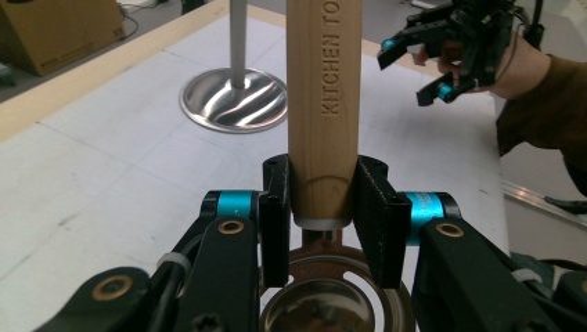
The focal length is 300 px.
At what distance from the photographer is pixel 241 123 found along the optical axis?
36.1 cm

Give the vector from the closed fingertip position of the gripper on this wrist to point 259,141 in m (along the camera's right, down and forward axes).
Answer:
(-0.049, -0.036, 0.237)

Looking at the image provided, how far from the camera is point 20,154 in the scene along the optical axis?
0.964 feet

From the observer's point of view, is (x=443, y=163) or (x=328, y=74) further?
(x=443, y=163)

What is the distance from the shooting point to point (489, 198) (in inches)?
13.34

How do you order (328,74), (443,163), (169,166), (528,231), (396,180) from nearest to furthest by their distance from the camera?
(328,74)
(169,166)
(396,180)
(443,163)
(528,231)

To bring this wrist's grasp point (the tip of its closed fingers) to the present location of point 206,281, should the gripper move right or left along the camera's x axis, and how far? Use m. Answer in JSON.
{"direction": "left", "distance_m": 0.025}

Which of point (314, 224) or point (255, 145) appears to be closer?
point (314, 224)

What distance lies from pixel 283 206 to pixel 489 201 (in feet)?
1.13

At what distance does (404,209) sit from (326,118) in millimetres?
36

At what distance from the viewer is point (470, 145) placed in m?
0.40

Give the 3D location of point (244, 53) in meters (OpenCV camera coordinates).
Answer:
(-0.059, -0.135, 0.358)

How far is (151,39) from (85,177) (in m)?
0.33

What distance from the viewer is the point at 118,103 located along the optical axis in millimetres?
363

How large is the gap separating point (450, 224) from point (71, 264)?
271 millimetres

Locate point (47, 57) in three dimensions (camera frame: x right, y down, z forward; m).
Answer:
(-1.115, -0.494, 1.351)

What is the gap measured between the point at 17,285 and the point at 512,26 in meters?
0.48

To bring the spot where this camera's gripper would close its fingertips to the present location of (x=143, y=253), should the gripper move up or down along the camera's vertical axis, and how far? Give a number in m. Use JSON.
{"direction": "down", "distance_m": 0.064}

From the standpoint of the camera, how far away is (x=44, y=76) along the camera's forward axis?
1.36 m

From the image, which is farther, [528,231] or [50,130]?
[528,231]

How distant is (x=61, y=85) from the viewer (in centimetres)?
39.7

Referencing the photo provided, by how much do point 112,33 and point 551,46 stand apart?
3.15 m

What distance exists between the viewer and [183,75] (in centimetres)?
41.9

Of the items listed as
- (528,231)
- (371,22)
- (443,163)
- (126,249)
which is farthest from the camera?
(371,22)

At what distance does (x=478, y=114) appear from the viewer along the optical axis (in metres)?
0.45

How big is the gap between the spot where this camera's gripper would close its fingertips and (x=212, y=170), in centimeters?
21.9

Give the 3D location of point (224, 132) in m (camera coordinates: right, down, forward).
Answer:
(-0.080, -0.040, 0.352)
